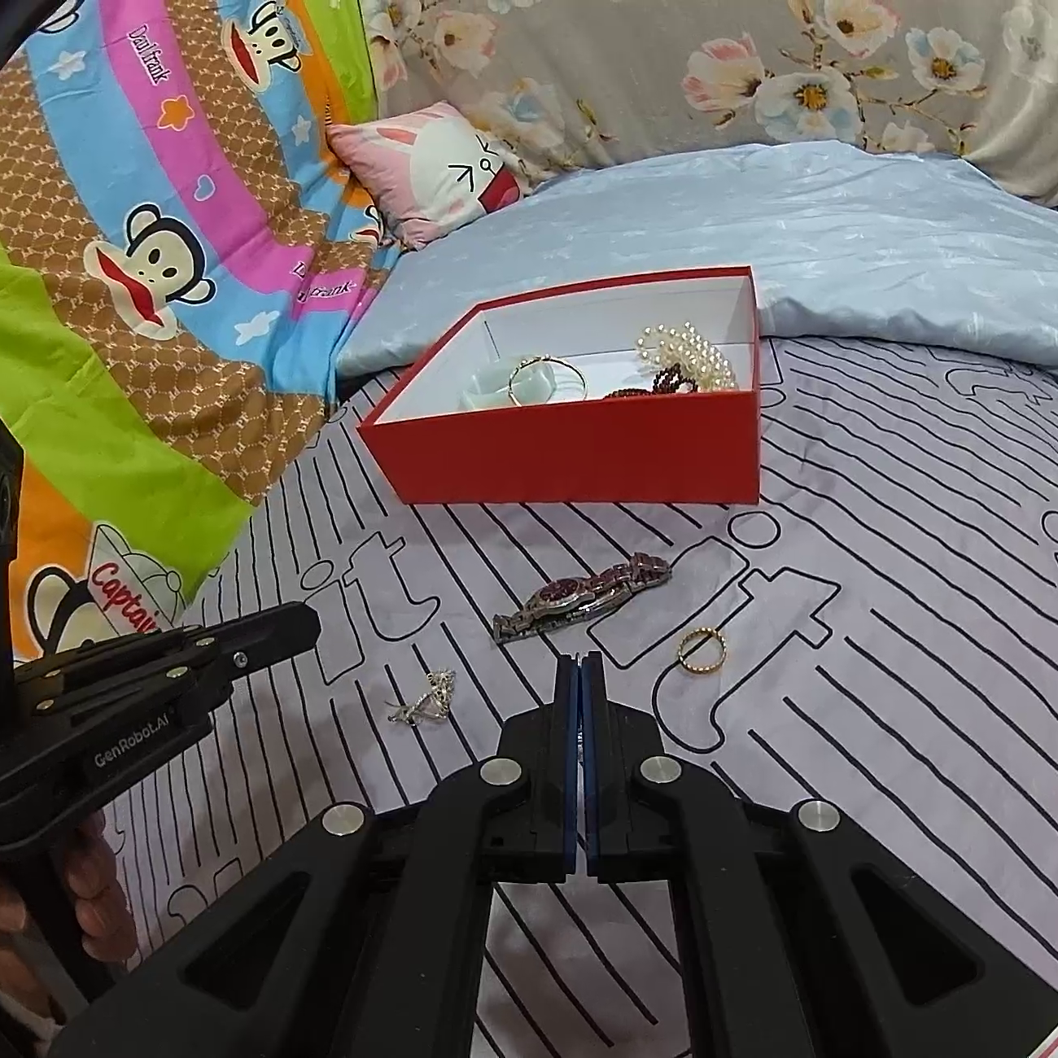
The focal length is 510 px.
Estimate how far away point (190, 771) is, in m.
0.218
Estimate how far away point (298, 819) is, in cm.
18.9
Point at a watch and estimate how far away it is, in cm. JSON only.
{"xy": [570, 601], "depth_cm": 22.3}
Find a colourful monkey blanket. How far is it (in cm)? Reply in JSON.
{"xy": [168, 395], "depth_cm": 38.4}
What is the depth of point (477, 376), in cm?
38.4
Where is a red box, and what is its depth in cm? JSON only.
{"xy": [688, 446], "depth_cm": 22.7}
